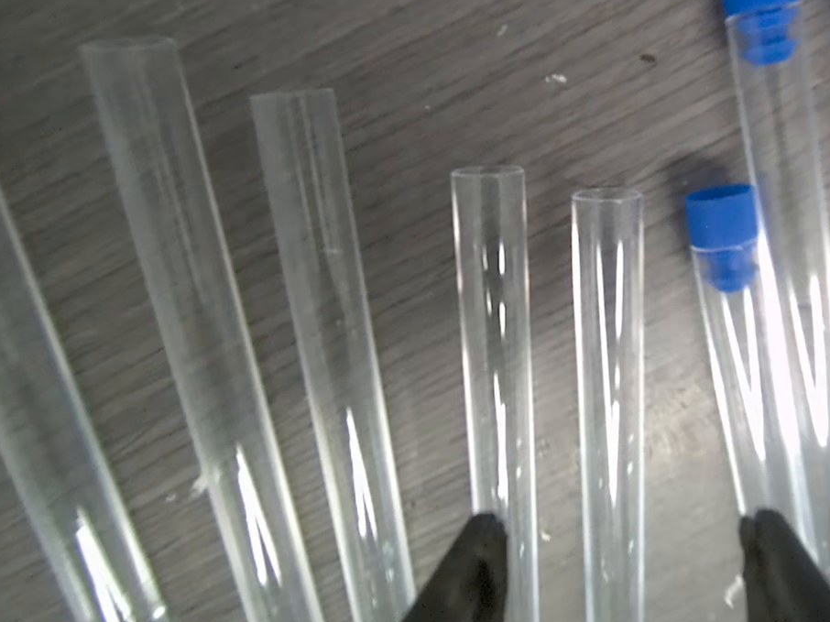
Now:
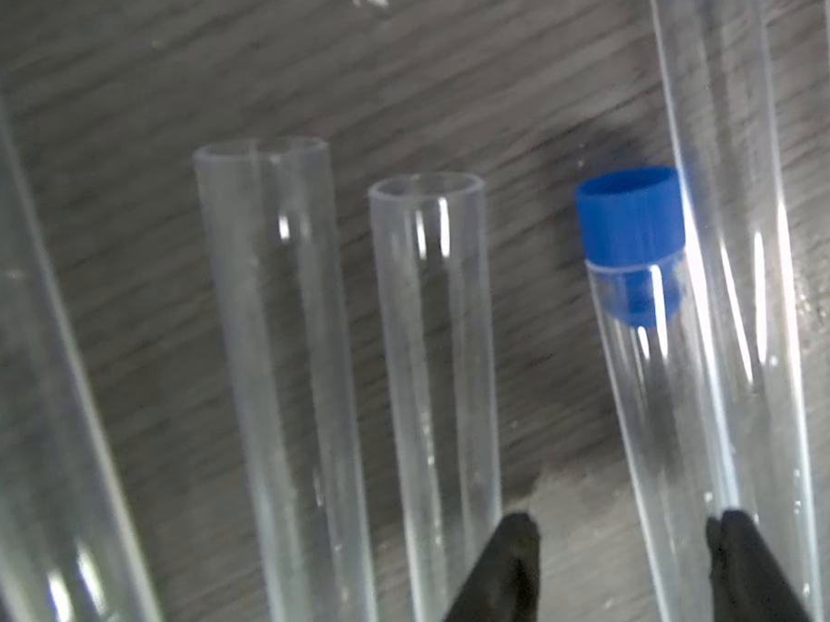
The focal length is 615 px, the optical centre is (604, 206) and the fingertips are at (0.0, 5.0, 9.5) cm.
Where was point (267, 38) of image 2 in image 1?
[492, 103]
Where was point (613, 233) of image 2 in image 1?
[710, 226]
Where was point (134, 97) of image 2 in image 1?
[412, 140]
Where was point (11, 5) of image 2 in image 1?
[348, 85]
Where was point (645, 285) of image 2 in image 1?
[731, 260]
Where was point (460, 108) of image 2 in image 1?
[610, 145]
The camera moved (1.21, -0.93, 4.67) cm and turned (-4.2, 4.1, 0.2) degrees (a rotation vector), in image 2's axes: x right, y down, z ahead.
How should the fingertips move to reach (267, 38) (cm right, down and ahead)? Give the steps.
Match in image 1: (492, 103)
Lens distortion: small
With the camera's turn undone = (492, 103) rotated by (4.2, -4.1, -0.2) degrees = (443, 54)
Disparity in x = 443 − 267 = 176 px
Pixels from centre = 443 − 604 = -161 px
Depth = (focal length × move right − pixels from centre × move ahead) / disparity = (615 × 1.21 − (-161) × 4.67) / 176 = (744.15 − (-751.87)) / 176 = 1496.02 / 176 = 8.5 cm
Right of the camera = (x − centre x) × depth / focal length = (267 − 604) × 8.5 / 615 = -4.7 cm
Down from the camera = (y − centre y) × depth / focal length = (38 − 206) × 8.5 / 615 = -2.3 cm
From the fingertips = (right, down, depth) − fingertips = (-4.7, -2.3, 8.5) − (0.0, 5.0, 9.5) = (-4.7, -7.3, -1.0) cm
Would the fingertips close on that exact spot? no
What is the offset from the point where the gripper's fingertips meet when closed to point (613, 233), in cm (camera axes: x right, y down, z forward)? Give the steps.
Match in image 1: (710, 226)
Lens distortion: small
With the camera's turn undone = (710, 226) rotated by (4.2, -4.1, -0.2) degrees = (665, 181)
Disparity in x = 665 − 613 = 52 px
Pixels from centre = 665 − 604 = 61 px
Depth = (focal length × move right − pixels from centre × move ahead) / disparity = (615 × 1.21 − 61 × 4.67) / 52 = (744.15 − 284.87) / 52 = 459.28 / 52 = 8.8 cm
Right of the camera = (x − centre x) × depth / focal length = (613 − 604) × 8.8 / 615 = 0.1 cm
Down from the camera = (y − centre y) × depth / focal length = (233 − 206) × 8.8 / 615 = 0.4 cm
From the fingertips = (right, down, depth) − fingertips = (0.1, 0.4, 8.8) − (0.0, 5.0, 9.5) = (0.1, -4.6, -0.7) cm
Would the fingertips close on that exact spot? no
